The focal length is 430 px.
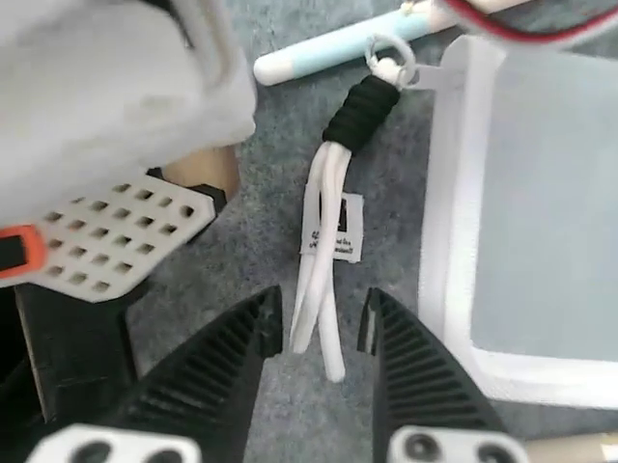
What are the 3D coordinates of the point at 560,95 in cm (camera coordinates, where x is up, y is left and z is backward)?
(6.0, -10.6, -19.2)

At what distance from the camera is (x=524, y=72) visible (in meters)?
0.190

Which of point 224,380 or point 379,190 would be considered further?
point 379,190

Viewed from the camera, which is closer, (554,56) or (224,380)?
(224,380)

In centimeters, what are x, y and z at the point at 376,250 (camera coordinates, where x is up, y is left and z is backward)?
(-0.8, -2.5, -19.0)

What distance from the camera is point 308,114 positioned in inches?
7.38

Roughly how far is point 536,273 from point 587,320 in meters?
0.031

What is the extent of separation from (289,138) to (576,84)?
0.422 ft

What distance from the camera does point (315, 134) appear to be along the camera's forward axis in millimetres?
188

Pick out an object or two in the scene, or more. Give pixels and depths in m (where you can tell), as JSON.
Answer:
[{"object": "pale blue pen", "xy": [333, 44], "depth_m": 0.180}, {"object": "looped white cord", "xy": [321, 260]}, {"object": "small printed tag", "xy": [351, 237], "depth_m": 0.186}, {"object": "small metal ring", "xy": [391, 53]}]

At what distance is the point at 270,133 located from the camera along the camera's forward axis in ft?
0.613

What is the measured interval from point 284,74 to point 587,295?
0.536 ft

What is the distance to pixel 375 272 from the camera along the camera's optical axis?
190mm

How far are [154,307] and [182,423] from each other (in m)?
0.113

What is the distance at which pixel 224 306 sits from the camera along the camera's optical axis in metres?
0.186

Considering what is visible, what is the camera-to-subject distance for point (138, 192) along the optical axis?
168 mm

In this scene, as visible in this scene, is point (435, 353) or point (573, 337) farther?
point (573, 337)

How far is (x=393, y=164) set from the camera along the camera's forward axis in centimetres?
19.0
